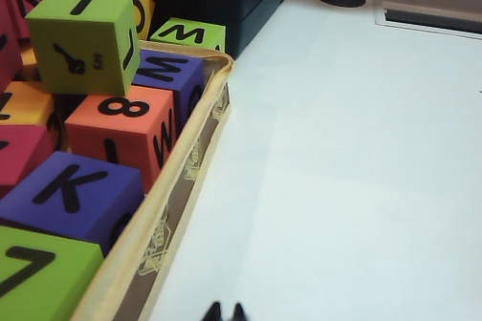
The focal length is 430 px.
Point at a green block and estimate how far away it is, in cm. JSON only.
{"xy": [83, 41], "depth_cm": 26.3}
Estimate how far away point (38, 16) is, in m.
0.256
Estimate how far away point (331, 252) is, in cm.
26.5
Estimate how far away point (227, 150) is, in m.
0.338
